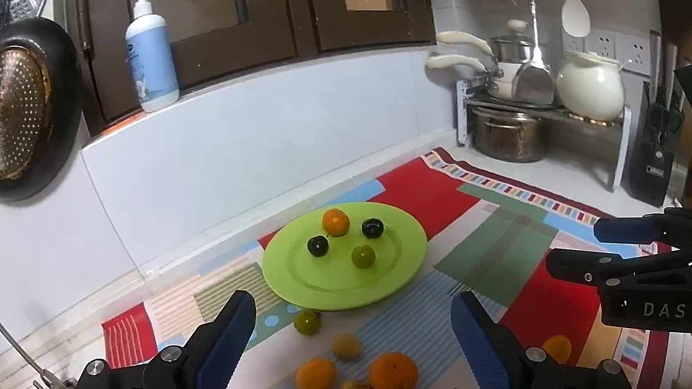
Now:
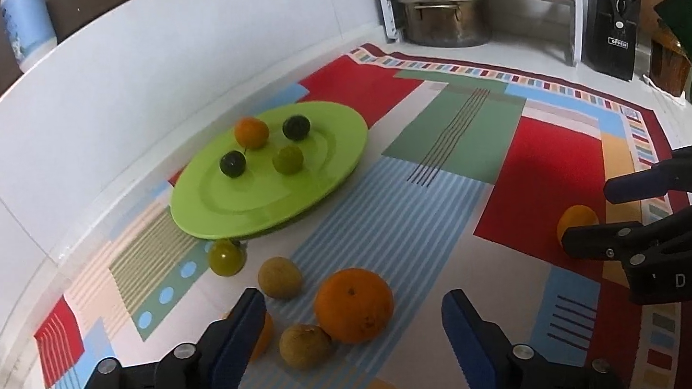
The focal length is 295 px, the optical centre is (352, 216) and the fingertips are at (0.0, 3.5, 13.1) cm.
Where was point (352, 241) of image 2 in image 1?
[403, 332]
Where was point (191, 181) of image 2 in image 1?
[280, 248]
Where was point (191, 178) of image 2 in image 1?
[281, 246]
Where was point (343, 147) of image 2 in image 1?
[407, 255]
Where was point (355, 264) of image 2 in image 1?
[399, 348]
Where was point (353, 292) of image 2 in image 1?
[395, 367]
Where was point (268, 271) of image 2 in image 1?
[340, 341]
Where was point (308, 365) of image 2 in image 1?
out of view
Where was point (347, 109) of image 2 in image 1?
[413, 220]
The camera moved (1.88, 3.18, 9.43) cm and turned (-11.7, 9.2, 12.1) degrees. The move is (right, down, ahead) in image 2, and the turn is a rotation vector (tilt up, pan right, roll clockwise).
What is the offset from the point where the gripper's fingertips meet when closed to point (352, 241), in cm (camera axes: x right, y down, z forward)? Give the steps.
Same point in image 1: (403, 332)
Lens distortion: too large to triangulate
Depth ≈ 21.0 cm
Right of the camera = (x − centre x) × depth ÷ focal length = (352 − 352) × 21.0 ÷ 295 = 0.0 cm
Down from the camera = (y − centre y) × depth ÷ focal length = (241 − 216) × 21.0 ÷ 295 = 1.8 cm
From the fingertips = (right, down, depth) − fingertips = (0.0, 1.8, 21.0) − (0.0, 3.5, 13.1) = (0.0, -1.7, 7.9) cm
Between the fingers? no
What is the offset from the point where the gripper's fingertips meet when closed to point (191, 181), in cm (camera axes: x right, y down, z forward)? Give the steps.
Same point in image 1: (280, 248)
Lens distortion: too large to triangulate
Depth ≈ 29.6 cm
Right of the camera ≈ -18.3 cm
Down from the camera ≈ -4.0 cm
From the fingertips = (right, down, depth) − fingertips = (-18.3, -4.0, 29.6) − (0.0, 3.5, 13.1) = (-18.3, -7.5, 16.5) cm
Between the fingers? no
